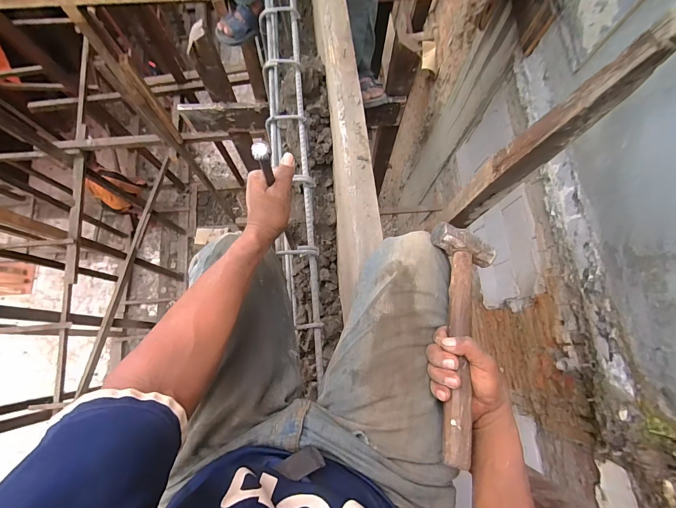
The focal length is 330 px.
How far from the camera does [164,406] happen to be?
285 millimetres

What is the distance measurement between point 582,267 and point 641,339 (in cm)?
29.9

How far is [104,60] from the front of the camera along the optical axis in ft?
4.83

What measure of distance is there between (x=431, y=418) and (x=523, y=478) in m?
0.11

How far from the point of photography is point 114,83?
1.58 metres

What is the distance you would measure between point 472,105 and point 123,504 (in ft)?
7.38

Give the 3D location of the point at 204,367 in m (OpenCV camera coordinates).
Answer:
(-0.141, 0.120, 0.349)

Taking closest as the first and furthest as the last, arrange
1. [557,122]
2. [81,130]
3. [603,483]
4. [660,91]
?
[557,122] → [660,91] → [603,483] → [81,130]

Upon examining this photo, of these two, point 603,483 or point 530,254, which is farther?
point 530,254

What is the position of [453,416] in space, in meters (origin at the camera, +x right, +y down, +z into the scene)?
(0.134, 0.188, 0.383)

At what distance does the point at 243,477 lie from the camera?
0.30m

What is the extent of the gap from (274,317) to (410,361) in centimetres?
21.0

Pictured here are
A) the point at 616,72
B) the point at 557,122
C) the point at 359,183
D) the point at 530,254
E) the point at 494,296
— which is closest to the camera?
the point at 616,72

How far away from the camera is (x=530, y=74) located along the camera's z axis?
140.0cm

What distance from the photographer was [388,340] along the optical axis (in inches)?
17.32

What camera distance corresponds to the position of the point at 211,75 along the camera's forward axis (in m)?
0.96

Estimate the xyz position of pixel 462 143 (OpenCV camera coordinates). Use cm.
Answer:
(80.9, -71.6, 215.5)

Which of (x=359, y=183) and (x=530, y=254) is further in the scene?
(x=530, y=254)

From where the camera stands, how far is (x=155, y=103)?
1.83 m

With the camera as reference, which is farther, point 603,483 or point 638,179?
point 603,483

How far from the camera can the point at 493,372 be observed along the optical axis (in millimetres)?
391

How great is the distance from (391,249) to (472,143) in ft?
6.00

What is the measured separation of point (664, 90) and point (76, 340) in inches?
118.92
